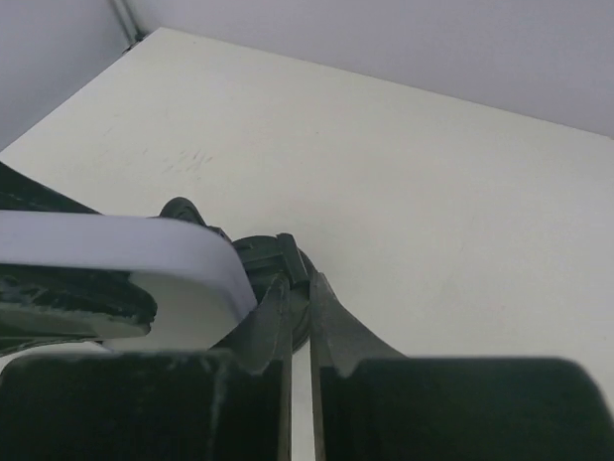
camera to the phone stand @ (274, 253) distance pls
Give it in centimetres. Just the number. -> 15.2
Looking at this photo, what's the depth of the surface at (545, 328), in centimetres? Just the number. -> 32.3
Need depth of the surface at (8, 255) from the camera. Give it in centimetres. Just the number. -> 8.3
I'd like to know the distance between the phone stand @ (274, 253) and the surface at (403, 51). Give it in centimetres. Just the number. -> 43.5
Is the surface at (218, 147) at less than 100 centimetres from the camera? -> yes
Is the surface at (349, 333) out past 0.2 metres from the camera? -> no
